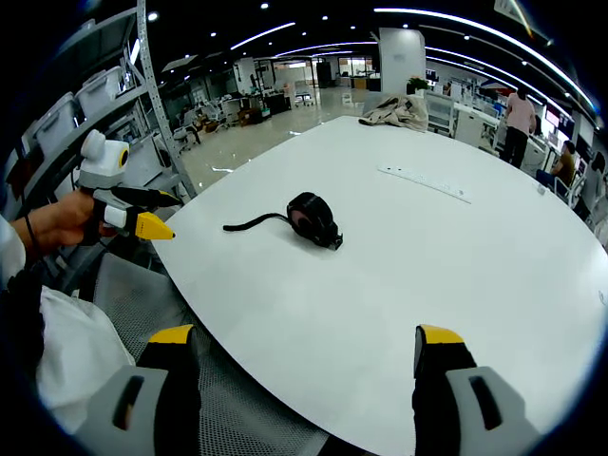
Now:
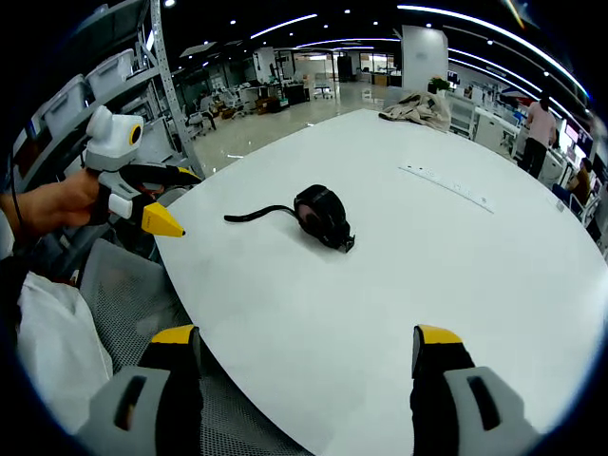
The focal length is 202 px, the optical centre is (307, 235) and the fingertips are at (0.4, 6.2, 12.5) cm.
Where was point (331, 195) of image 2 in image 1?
[318, 200]
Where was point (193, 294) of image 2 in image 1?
[201, 300]
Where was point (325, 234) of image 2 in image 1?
[316, 234]
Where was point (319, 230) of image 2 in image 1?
[311, 232]
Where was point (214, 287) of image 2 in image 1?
[219, 290]
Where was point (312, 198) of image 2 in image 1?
[302, 204]
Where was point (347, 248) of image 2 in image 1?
[336, 245]
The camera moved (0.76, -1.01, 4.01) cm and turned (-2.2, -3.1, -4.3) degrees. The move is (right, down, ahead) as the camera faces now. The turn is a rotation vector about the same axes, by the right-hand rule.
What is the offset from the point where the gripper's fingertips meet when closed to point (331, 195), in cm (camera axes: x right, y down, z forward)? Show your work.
Same point in image 1: (318, 200)
Lens distortion: small
Without the rotation = (318, 200) rotated by (2.2, 3.1, 4.3) degrees = (332, 193)
Disparity in y = 193 − 195 = -2 px, too small to triangulate
Estimated depth ≈ 28.8 cm
Right of the camera = (x − centre x) × depth ÷ focal length = (331 − 307) × 28.8 ÷ 202 = 3.4 cm
Down from the camera = (y − centre y) × depth ÷ focal length = (195 − 235) × 28.8 ÷ 202 = -5.7 cm
Offset = (right, down, depth) − fingertips = (3.4, -5.7, 28.8) − (0.4, 6.2, 12.5) = (3.0, -11.9, 16.3) cm
Would the fingertips close on that exact spot? no
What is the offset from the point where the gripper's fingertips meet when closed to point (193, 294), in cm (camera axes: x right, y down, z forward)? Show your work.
Same point in image 1: (201, 300)
Lens distortion: large, but it mostly cancels out here
Without the rotation = (201, 300) rotated by (2.2, 3.1, 4.3) degrees = (212, 283)
Disparity in x = 212 − 193 = 19 px
Pixels from centre = 212 − 307 = -95 px
Depth = (focal length × move right − pixels from centre × move ahead) ÷ disparity = (202 × 0.76 − (-95) × 4.01) ÷ 19 = (153.52 − (-380.95)) ÷ 19 = 534.47 ÷ 19 = 28.1 cm
Right of the camera ≈ -18.6 cm
Down from the camera ≈ 9.8 cm
Offset = (right, down, depth) − fingertips = (-18.6, 9.8, 28.1) − (0.4, 6.2, 12.5) = (-19.0, 3.6, 15.6) cm
Would the fingertips close on that exact spot? no
